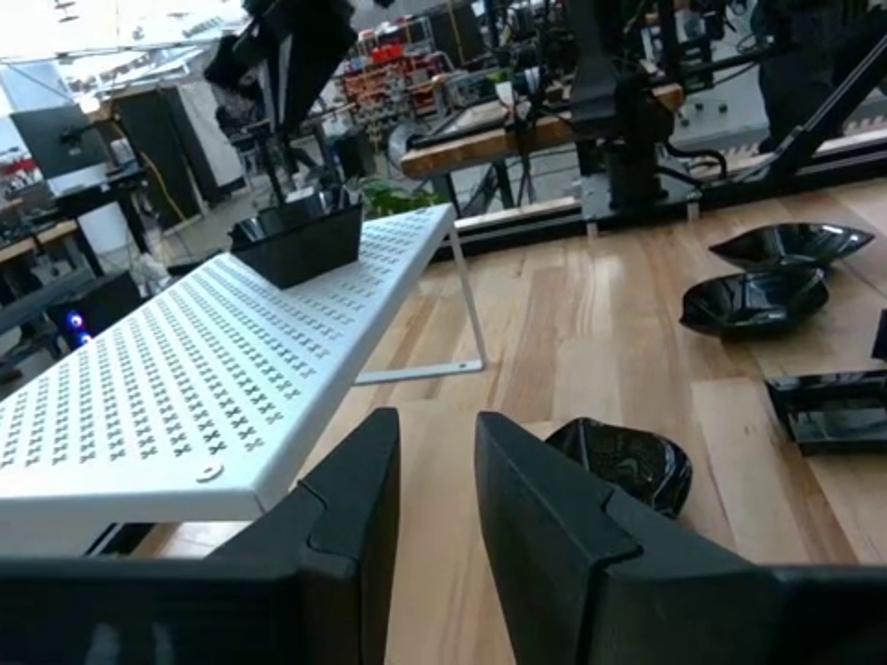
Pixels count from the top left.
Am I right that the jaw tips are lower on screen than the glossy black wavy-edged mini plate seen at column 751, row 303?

yes

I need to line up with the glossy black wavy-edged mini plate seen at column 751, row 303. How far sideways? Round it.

24 centimeters right

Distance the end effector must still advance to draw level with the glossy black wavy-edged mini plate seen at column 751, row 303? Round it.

31 centimeters

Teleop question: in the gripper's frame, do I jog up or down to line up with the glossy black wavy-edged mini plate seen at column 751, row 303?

down

